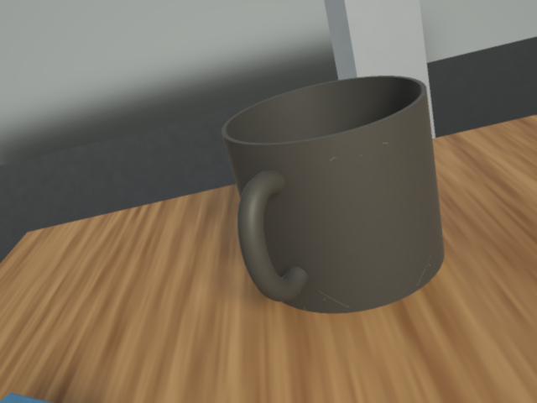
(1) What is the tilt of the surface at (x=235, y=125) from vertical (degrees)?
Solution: ~0 degrees
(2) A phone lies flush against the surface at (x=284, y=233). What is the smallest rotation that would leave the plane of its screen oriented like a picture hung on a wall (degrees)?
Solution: ~0 degrees
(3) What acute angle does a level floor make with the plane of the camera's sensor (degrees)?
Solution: ~67 degrees
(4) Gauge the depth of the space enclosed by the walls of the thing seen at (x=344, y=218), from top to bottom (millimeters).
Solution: ~77 mm
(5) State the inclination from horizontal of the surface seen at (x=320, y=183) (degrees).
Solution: ~90 degrees
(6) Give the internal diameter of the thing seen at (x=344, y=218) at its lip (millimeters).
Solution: ~90 mm
